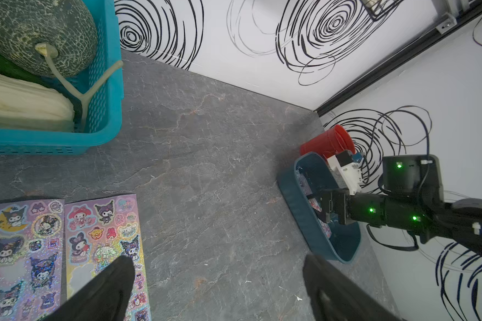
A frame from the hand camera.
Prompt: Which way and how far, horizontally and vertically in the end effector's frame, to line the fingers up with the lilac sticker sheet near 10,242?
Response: Go 23.2cm left and 8.3cm down.

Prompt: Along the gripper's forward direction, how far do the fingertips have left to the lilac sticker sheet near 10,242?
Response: Approximately 8.1cm.

